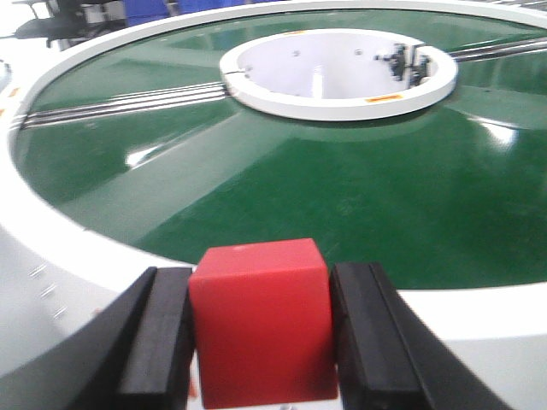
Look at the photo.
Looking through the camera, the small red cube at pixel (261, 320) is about four inches away.
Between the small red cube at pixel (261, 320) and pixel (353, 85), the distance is fifty-four inches.
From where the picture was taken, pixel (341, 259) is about twenty-one inches away.
